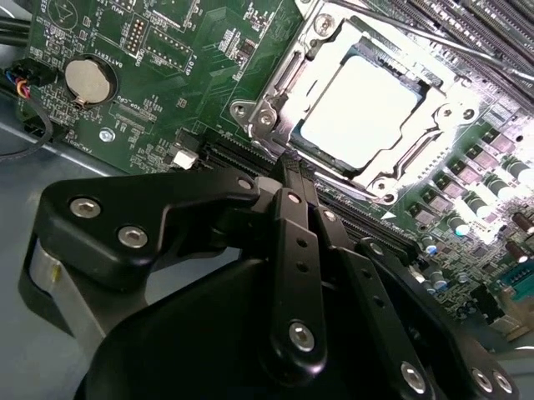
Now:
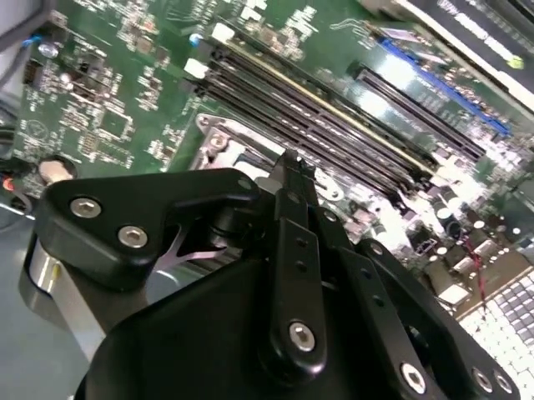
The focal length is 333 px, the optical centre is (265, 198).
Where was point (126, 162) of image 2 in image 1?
[186, 64]
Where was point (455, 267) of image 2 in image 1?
out of view
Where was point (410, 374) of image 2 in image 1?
on the gripper
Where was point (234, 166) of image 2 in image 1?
[343, 64]
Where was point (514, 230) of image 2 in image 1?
out of view
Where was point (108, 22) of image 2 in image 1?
out of view
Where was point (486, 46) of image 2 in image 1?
out of view
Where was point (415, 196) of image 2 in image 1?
out of view
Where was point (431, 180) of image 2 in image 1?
out of view
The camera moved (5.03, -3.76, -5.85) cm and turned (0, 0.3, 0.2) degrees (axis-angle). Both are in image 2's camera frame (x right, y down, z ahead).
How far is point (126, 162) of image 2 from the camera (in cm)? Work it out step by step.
Same point in image 1: (186, 64)
Lens distortion: small
Without the rotation = (186, 64) rotated by (0, -0.3, -0.2) degrees = (184, 64)
Parallax in y = 64 - 162 = -98 px
Pixels from centre = 64 - 198 = -134 px
Depth = (focal length * move down - pixels from centre * move ahead) / parallax = (333 * (-3.76) - (-134) * (-5.85)) / (-98) = (-1252.08 - 783.9) / (-98) = -2035.98 / (-98) = 20.8 cm
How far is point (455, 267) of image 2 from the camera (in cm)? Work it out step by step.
Same point in image 1: out of view, so can't triangulate
Depth by eye: about 22.7 cm
